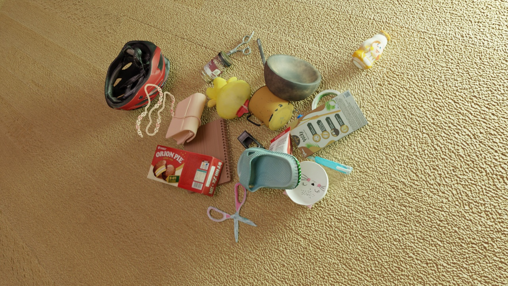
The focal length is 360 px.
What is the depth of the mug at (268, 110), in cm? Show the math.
Opposite edges: (250, 98), (286, 123)
Actual size ≈ 12.6 cm
Size in pixels = √((286 - 250)² + (123 - 98)²) = 44 px
Distance from the camera = focal length × actual size / size in pixels = 360 × 12.6 / 44 = 103.1 cm
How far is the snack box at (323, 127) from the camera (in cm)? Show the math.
Opposite edges: (292, 142), (357, 104)
Actual size ≈ 20.0 cm
Size in pixels = √((357 - 292)² + (142 - 104)²) = 75 px
Distance from the camera = focal length × actual size / size in pixels = 360 × 20.0 / 75 = 96.0 cm
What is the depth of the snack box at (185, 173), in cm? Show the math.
Opposite edges: (152, 160), (219, 178)
Actual size ≈ 21.5 cm
Size in pixels = √((219 - 152)² + (178 - 160)²) = 69 px
Distance from the camera = focal length × actual size / size in pixels = 360 × 21.5 / 69 = 112.2 cm
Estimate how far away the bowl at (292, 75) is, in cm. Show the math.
Opposite edges: (264, 76), (321, 76)
Actual size ≈ 16.1 cm
Size in pixels = 321 - 264 = 57 px
Distance from the camera = focal length × actual size / size in pixels = 360 × 16.1 / 57 = 101.7 cm
